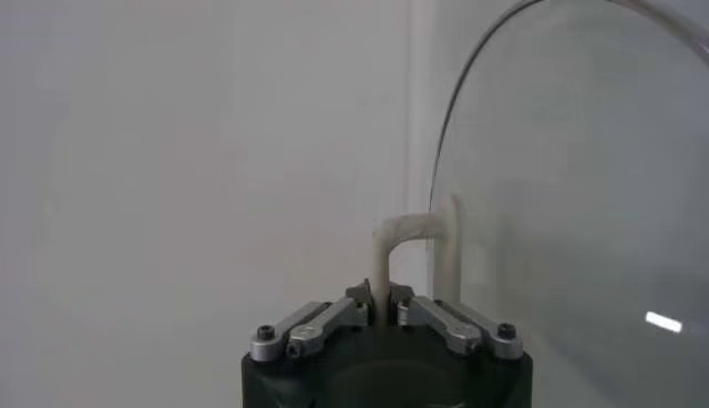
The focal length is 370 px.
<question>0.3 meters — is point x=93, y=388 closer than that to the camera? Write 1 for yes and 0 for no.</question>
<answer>0</answer>
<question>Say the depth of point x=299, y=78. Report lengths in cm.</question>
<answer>48.9 centimeters</answer>
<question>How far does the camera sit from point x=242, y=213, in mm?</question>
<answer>506 millimeters</answer>
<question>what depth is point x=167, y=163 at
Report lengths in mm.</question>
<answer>489 millimeters</answer>
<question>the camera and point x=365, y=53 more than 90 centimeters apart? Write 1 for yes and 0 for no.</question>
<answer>0</answer>
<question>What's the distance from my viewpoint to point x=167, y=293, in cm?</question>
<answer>51.1 centimeters</answer>
